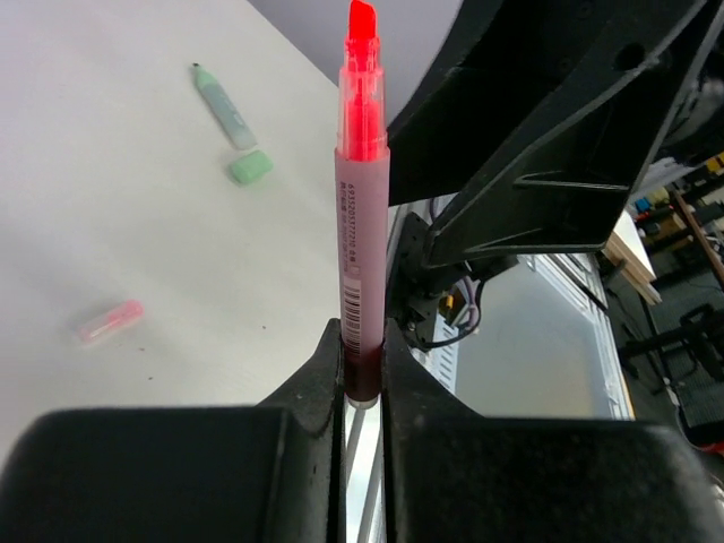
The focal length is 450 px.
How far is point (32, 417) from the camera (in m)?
0.236
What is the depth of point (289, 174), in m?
0.477
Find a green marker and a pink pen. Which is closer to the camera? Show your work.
Green marker: pixel (215, 95), depth ≈ 44.2 cm
Pink pen: pixel (363, 152), depth ≈ 8.1 cm
Comparison: 8.1 < 44.2
Closer: pink pen
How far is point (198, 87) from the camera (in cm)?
44.1
